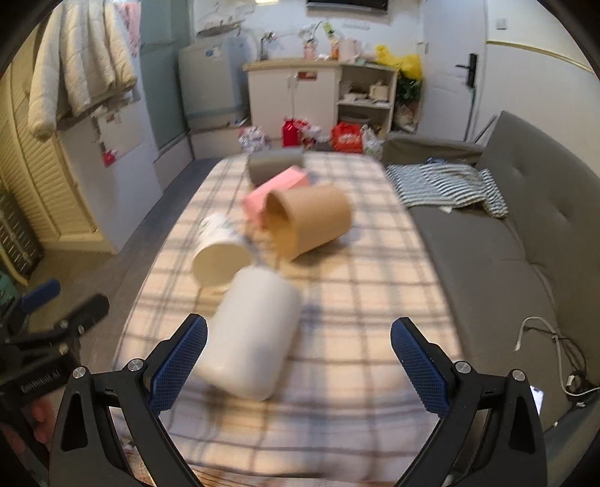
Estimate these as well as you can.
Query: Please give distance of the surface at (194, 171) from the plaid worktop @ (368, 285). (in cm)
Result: 179.3
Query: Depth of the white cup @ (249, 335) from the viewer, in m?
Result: 0.157
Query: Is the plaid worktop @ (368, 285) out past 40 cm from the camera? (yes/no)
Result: no
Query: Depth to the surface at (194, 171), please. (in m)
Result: 1.637
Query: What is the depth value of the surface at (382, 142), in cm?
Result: 173.3
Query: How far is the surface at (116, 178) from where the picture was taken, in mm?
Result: 922
